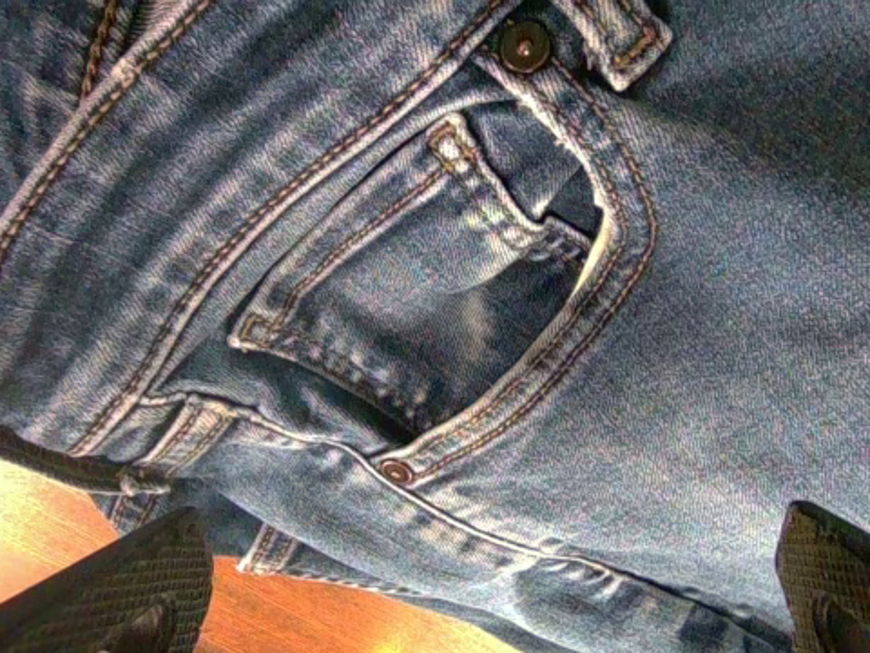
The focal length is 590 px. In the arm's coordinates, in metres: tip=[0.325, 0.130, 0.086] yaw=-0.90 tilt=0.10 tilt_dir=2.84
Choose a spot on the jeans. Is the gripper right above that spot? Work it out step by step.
Jeans: at (457, 314)
Going straight down, the gripper lands at: (523, 280)
Gap right in the image: about -0.021 m
Gap up in the image: about -0.014 m
Image right, in the arm's axes = (cos(yaw), sin(yaw)) = (cos(-0.90), sin(-0.90)) = (0.622, -0.783)
Image up, in the arm's axes = (-sin(yaw), cos(yaw)) = (0.783, 0.622)
Move = gap right * image right + gap up * image up = -0.021 * (0.622, -0.783) + (-0.014) * (0.783, 0.622) = (-0.024, 0.008) m
New position = tip + move = (0.325, 0.130) + (-0.024, 0.008) = (0.301, 0.138) m
Length of the move = sqrt((-0.024)^2 + 0.008^2) = 0.025 m
Lined up (within 0.02 m)? 0.025 >= 0.02, so no
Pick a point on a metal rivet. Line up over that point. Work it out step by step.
Metal rivet: at (526, 48)
Going straight down, the gripper lands at: (523, 280)
Gap right in the image: about 0.000 m
Gap up in the image: about 0.065 m
Image right, in the arm's axes = (cos(yaw), sin(yaw)) = (cos(-0.90), sin(-0.90)) = (0.622, -0.783)
Image up, in the arm's axes = (-sin(yaw), cos(yaw)) = (0.783, 0.622)
Move = gap right * image right + gap up * image up = 0.000 * (0.622, -0.783) + 0.065 * (0.783, 0.622) = (0.051, 0.040) m
New position = tip + move = (0.325, 0.130) + (0.051, 0.040) = (0.376, 0.170) m
Length of the move = sqrt(0.051^2 + 0.040^2) = 0.065 m
Lined up before moving (within 0.02 m)? 0.065 >= 0.02, so no
